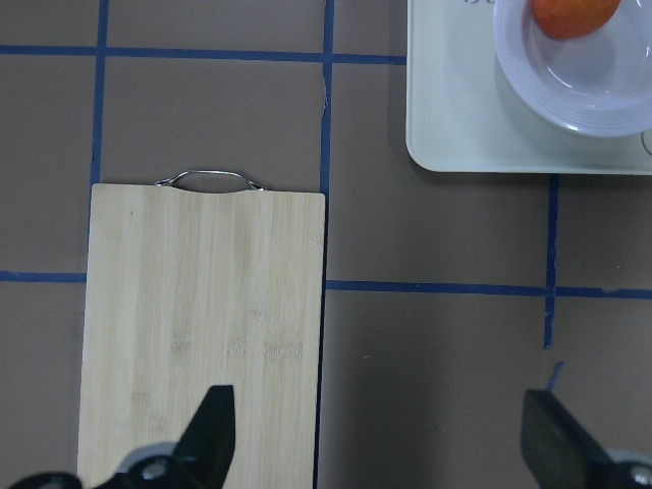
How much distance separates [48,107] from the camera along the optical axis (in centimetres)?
50.1

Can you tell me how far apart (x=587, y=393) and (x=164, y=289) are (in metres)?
0.447

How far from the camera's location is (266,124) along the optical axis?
498 millimetres

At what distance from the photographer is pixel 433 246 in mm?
493

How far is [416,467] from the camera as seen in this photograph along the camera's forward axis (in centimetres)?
48.8

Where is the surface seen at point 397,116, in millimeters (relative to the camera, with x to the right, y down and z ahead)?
(73, -137, 497)

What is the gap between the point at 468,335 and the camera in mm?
489

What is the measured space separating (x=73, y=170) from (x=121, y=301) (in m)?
0.148

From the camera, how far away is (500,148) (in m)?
0.493

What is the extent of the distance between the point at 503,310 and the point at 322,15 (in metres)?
0.363

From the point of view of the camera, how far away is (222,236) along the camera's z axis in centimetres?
48.7

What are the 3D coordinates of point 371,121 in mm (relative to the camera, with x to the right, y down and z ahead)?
(45, -131, 497)

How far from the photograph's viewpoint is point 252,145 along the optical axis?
0.498 meters

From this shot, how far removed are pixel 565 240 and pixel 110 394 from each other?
19.53 inches

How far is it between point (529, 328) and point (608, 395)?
10.6 cm

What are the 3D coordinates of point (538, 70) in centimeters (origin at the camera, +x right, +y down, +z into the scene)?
(22.0, -18.4, 49.5)

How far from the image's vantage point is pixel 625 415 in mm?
484

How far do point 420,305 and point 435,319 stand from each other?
22mm
